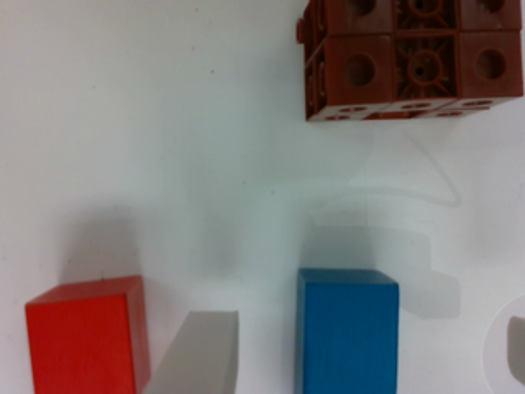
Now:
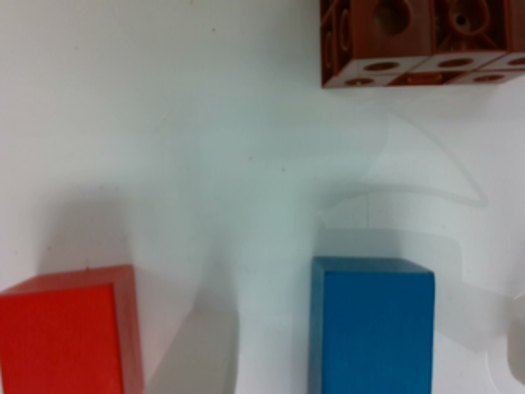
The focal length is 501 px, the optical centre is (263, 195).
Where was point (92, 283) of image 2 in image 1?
[108, 292]
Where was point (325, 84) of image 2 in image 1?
[309, 119]
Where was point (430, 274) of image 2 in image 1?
[395, 285]
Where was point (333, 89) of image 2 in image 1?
[316, 122]
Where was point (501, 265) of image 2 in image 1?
[464, 275]
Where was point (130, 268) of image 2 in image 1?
[140, 278]
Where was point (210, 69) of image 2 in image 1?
[209, 105]
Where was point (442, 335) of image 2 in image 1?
[412, 337]
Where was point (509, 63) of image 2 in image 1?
[463, 104]
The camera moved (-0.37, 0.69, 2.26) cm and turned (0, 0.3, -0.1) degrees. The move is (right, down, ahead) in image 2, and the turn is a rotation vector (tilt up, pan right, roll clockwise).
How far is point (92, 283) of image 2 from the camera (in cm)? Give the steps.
Same point in image 1: (108, 292)
Lens distortion: small
Without the rotation = (108, 292) rotated by (0, -0.3, 0.1) degrees = (105, 292)
Shift in x = 105 - 92 = 13 px
Pixels from centre = 105 - 263 = -158 px
Depth = (focal length * move right - pixels from centre * move ahead) / shift = (501 * (-0.37) - (-158) * 2.26) / 13 = (-185.37 - (-357.08)) / 13 = 171.71 / 13 = 13.2 cm
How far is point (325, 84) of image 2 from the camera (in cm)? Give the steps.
Same point in image 1: (309, 119)
Lens distortion: small
Without the rotation = (309, 119) rotated by (0, -0.3, 0.1) degrees = (306, 119)
Shift in y = 119 - 84 = 35 px
Pixels from centre = 119 - 195 = -76 px
Depth = (focal length * move down - pixels from centre * move ahead) / shift = (501 * 0.69 - (-76) * 2.26) / 35 = (345.69 - (-171.76)) / 35 = 517.45 / 35 = 14.8 cm
